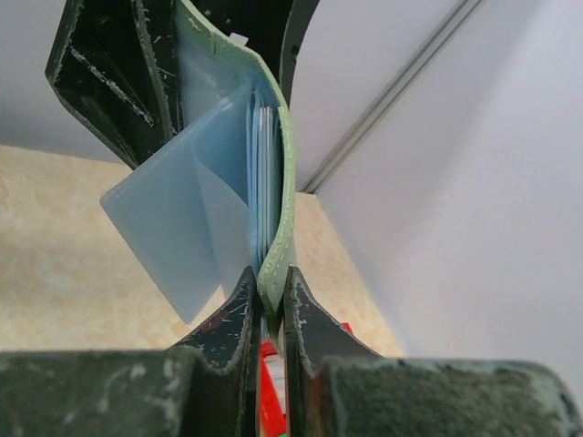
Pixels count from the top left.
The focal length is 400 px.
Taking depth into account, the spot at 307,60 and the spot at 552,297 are 591 millimetres apart.
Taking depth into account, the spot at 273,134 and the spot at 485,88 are 757 millimetres apart.
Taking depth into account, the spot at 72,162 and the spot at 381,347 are 650 millimetres apart.
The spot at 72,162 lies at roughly 631 millimetres from the camera.
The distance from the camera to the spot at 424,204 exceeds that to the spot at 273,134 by 696 millimetres.
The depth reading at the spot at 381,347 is 775 millimetres.
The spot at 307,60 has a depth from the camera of 748 millimetres.
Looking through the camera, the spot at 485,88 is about 745 millimetres away.
